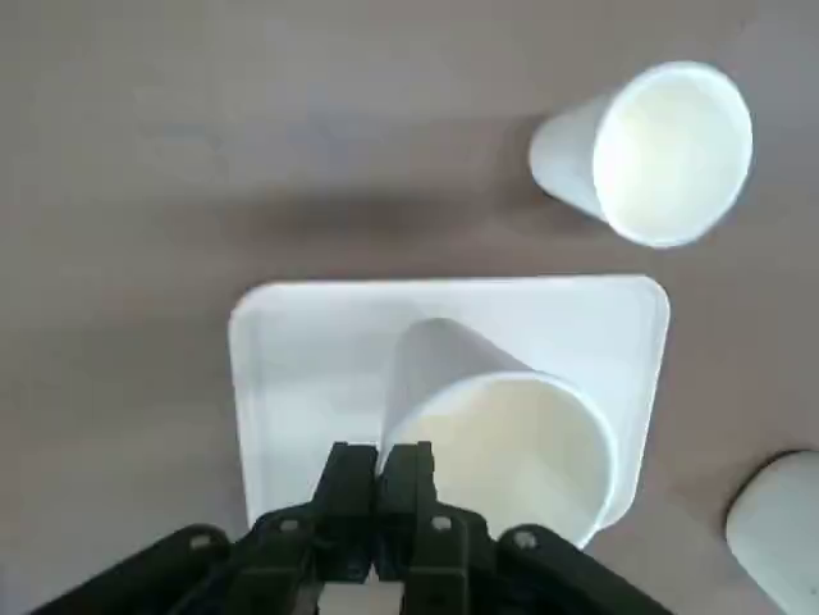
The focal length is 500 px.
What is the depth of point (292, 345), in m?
0.32
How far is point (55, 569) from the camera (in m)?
0.35
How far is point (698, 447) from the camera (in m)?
0.41
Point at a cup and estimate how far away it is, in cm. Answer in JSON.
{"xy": [653, 156], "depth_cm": 27.7}
